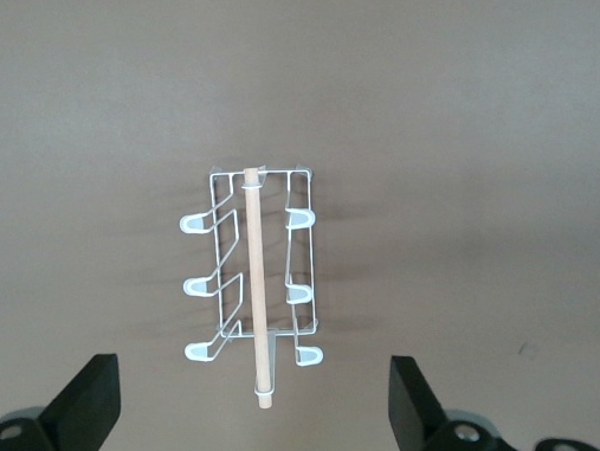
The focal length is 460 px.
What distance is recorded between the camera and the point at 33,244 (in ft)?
2.028

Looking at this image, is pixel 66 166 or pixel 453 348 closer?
pixel 66 166

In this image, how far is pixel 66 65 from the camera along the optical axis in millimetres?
578

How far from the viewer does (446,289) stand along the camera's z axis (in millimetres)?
647

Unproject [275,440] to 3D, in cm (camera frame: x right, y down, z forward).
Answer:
(-3.7, 31.7, 68.2)

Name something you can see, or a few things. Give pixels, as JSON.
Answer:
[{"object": "cup holder", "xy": [251, 282]}]

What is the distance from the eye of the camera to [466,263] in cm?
64.2

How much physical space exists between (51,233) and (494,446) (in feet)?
2.104

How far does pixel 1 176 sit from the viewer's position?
1.968ft

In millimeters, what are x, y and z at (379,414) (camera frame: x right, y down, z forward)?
(115, 275, 679)

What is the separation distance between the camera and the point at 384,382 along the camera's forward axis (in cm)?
67.0

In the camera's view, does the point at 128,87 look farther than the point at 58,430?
Yes

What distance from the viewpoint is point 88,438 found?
0.129 meters

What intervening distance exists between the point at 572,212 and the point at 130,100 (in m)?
0.612

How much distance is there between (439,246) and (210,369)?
0.367 metres

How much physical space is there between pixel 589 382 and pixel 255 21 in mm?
688

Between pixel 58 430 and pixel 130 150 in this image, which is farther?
pixel 130 150

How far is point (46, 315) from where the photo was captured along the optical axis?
2.090ft
